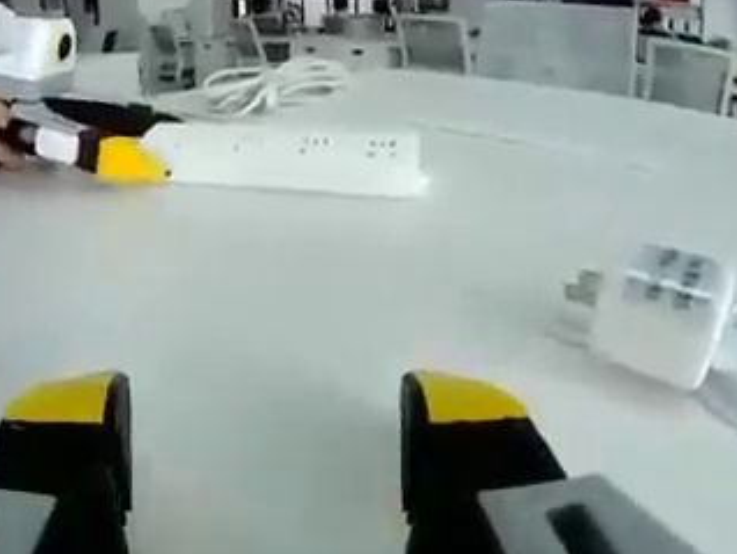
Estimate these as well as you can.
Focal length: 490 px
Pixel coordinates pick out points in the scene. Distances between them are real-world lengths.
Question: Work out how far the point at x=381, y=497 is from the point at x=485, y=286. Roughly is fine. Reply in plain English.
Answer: Measured in 3D, the distance from the point at x=381, y=497 to the point at x=485, y=286 is 12 cm.

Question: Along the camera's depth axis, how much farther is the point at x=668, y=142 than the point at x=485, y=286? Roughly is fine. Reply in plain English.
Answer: The camera's distance to the point at x=668, y=142 is greater than its distance to the point at x=485, y=286 by 28 cm.

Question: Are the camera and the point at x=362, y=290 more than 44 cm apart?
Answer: Nope.

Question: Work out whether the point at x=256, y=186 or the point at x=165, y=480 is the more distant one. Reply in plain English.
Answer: Between the point at x=256, y=186 and the point at x=165, y=480, the more distant from the lens is the point at x=256, y=186.

